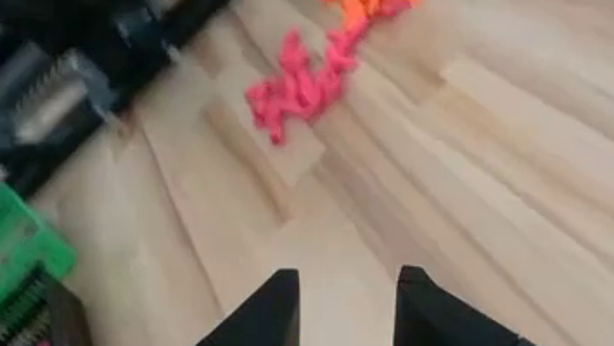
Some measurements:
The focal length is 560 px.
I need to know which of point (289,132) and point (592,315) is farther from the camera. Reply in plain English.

Out of point (289,132) and point (592,315), the one further from the camera is point (289,132).

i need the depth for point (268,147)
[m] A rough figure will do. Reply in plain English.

The z-distance from the camera to point (268,147) is 0.48 m.

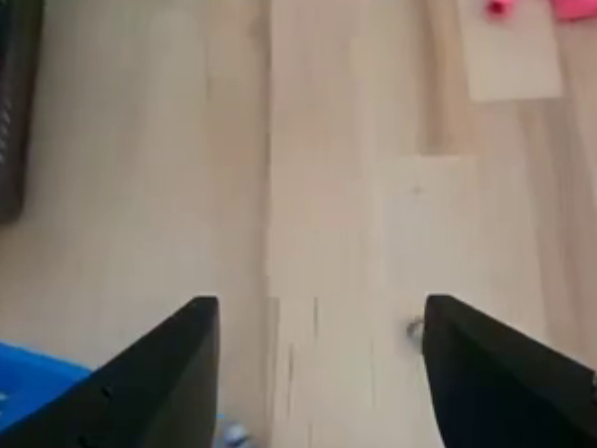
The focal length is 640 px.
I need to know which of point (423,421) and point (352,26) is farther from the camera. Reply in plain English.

Out of point (423,421) and point (352,26), the one further from the camera is point (352,26).

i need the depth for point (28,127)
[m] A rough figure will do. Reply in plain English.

The z-distance from the camera to point (28,127) is 0.31 m.

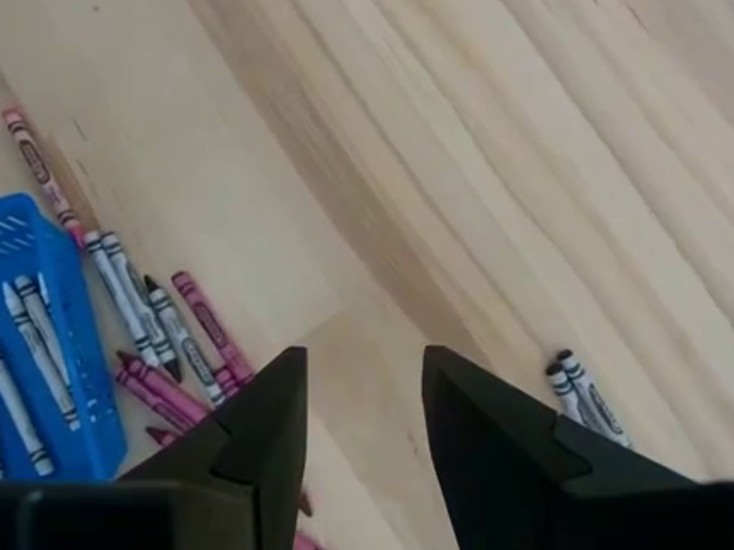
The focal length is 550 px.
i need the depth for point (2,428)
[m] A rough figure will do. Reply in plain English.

The z-distance from the camera to point (2,428) is 0.29 m.

